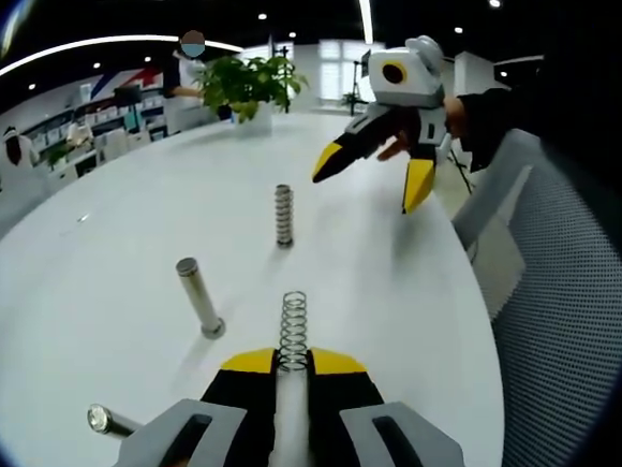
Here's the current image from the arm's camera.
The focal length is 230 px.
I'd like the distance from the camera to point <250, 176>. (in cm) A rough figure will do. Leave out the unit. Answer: 37
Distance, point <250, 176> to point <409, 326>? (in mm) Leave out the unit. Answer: 334
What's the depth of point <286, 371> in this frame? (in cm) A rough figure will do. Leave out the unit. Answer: 11
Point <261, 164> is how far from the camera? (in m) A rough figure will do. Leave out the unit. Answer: 0.43
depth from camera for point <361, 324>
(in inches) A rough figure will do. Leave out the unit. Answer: 6
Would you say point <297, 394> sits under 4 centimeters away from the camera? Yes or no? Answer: no
